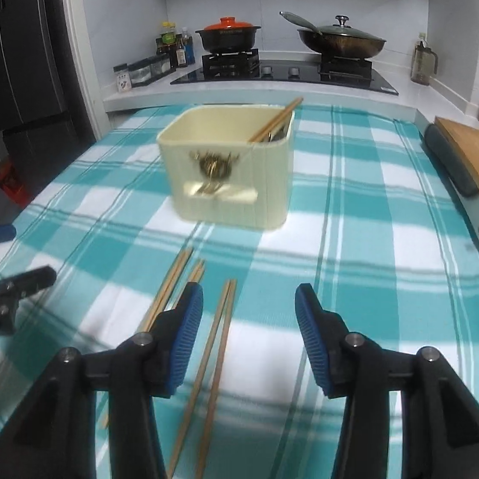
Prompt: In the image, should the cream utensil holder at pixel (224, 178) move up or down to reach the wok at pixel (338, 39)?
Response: up

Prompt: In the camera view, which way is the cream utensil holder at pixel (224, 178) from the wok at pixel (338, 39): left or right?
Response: left

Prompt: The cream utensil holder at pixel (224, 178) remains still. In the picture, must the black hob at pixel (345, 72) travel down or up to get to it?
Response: down

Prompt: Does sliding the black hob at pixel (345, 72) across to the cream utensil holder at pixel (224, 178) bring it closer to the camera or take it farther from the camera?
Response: closer

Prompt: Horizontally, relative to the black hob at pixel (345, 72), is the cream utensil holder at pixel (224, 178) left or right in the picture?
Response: left

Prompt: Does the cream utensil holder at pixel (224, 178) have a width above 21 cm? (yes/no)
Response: no

